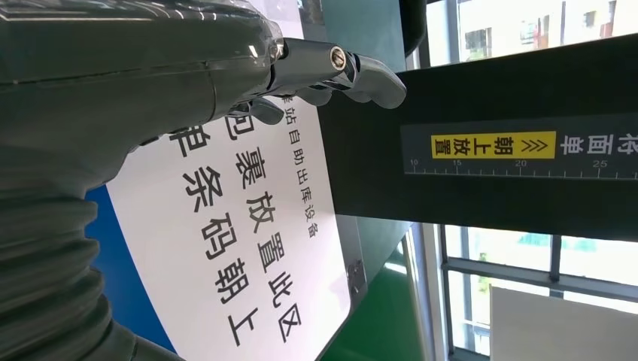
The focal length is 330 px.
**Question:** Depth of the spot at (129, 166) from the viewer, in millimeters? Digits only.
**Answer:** 177

